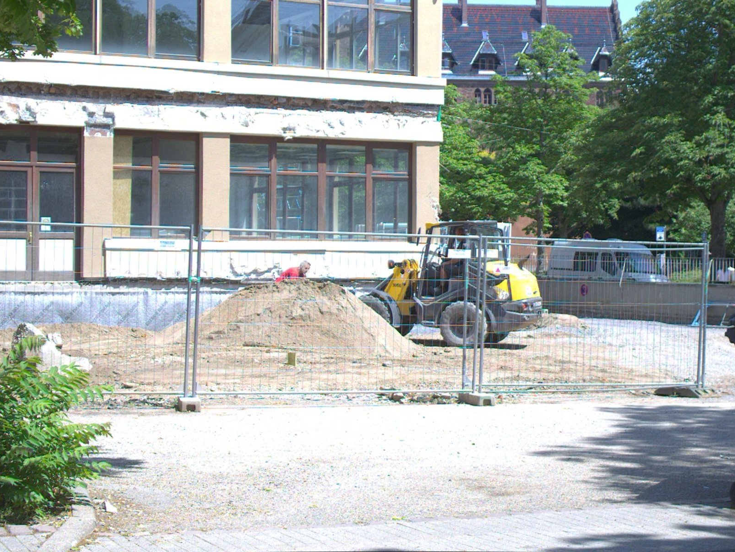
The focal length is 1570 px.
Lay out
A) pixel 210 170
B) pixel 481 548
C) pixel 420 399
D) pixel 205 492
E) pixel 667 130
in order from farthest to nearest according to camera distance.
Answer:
pixel 667 130 → pixel 210 170 → pixel 420 399 → pixel 205 492 → pixel 481 548

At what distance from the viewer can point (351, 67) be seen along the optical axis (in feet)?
150

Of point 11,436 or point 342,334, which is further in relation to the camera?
point 342,334

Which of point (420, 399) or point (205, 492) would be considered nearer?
point (205, 492)

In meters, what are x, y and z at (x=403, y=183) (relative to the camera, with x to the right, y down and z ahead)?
(0.91, -2.35, 40.30)

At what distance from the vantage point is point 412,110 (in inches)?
1579

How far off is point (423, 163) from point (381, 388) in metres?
20.0

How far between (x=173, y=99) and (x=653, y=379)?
54.7ft

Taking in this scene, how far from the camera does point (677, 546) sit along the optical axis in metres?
9.15

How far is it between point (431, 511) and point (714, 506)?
1.93 metres

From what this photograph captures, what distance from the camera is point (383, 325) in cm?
2842

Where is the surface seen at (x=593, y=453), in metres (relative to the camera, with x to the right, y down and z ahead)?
(1.98, 1.55, 13.80)

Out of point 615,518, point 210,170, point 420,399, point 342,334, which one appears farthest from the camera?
point 210,170

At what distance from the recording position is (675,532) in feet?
31.7

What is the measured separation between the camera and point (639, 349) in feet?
103

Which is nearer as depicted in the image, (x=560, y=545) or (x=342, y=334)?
(x=560, y=545)

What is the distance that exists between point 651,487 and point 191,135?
27.2 m

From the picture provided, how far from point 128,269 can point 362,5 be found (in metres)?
8.99

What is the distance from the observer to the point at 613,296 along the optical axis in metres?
49.3

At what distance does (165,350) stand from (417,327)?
689 centimetres

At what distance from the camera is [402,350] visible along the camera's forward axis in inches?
1102

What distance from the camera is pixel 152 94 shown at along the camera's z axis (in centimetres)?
3709

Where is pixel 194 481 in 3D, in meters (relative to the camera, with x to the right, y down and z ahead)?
(-1.28, 1.51, 11.65)
